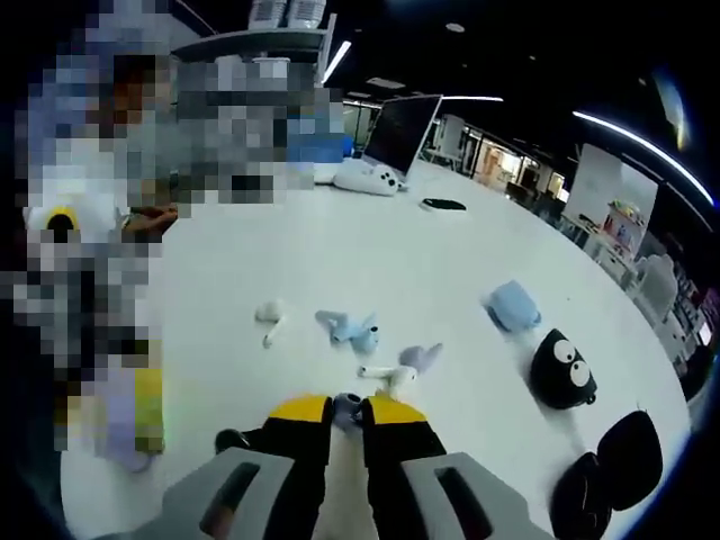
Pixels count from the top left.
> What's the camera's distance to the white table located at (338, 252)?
Roughly 252 mm from the viewpoint.
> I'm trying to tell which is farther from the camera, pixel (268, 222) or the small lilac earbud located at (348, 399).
Pixel (268, 222) is more distant.
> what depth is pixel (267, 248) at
Close to 241 mm.
